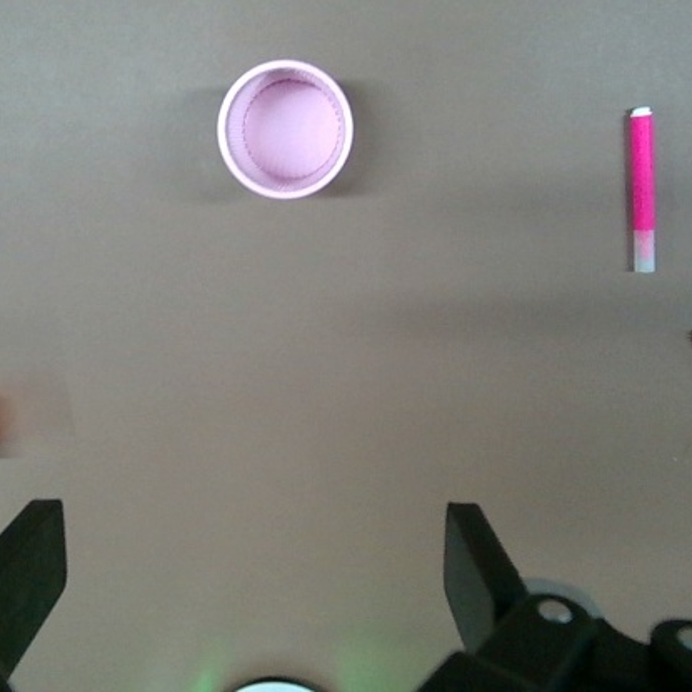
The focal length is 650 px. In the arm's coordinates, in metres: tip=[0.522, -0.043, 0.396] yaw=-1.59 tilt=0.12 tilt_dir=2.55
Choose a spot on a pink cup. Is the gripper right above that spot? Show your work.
Pink cup: at (285, 127)
Spot straight below the gripper: (312, 284)
Gap right in the picture ≈ -0.020 m
Gap up in the picture ≈ 0.131 m
Picture right, in the arm's axes = (cos(yaw), sin(yaw)) = (cos(-1.59), sin(-1.59)) = (-0.019, -1.000)
Picture up, in the arm's axes = (-sin(yaw), cos(yaw)) = (1.000, -0.019)
Move = gap right × picture right + gap up × picture up = -0.020 × (-0.019, -1.000) + 0.131 × (1.000, -0.019) = (0.131, 0.018) m
Goal = tip + move = (0.522, -0.043) + (0.131, 0.018) = (0.653, -0.025) m
Length of the move = √(0.131² + 0.018²) = 0.132 m
Lined up (within 0.02 m)? 0.132 ≥ 0.02, so no
